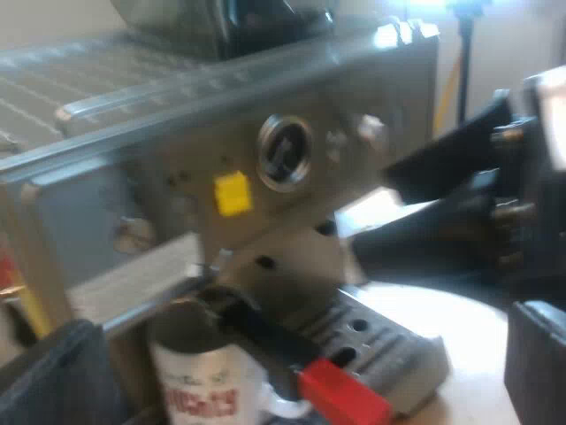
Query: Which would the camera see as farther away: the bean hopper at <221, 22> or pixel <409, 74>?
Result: Pixel <409, 74>
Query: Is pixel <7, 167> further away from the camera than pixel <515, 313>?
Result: Yes
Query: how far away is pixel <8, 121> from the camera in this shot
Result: 26.7cm
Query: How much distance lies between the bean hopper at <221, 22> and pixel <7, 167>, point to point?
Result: 17.0cm
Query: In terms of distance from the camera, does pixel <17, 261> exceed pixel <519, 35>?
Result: No
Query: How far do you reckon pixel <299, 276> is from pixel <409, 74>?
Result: 23.7cm
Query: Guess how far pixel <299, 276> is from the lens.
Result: 54.0cm
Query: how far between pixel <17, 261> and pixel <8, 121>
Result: 7.9cm
